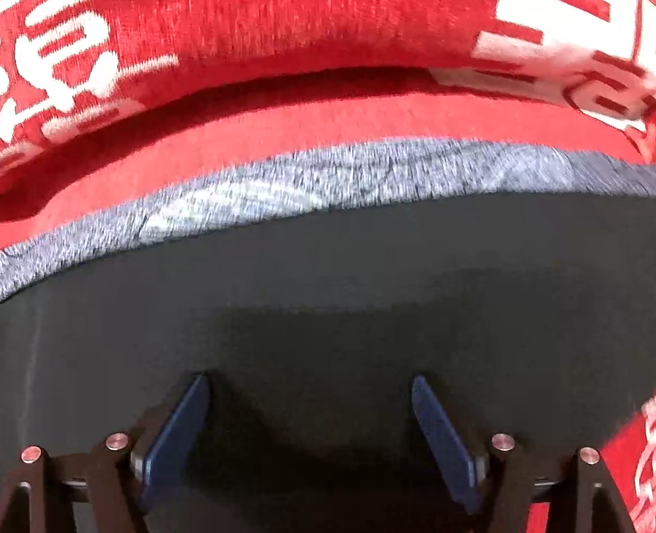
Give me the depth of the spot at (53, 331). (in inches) It's about 4.3 in away.
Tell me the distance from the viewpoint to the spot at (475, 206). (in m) 0.140 m or so.
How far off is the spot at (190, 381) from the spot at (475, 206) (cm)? I get 13.8 cm.
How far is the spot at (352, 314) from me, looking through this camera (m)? It's roughly 0.120 m from the lens.
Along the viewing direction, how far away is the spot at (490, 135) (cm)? That's 17.4 cm.
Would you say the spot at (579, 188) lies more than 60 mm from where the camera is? Yep.
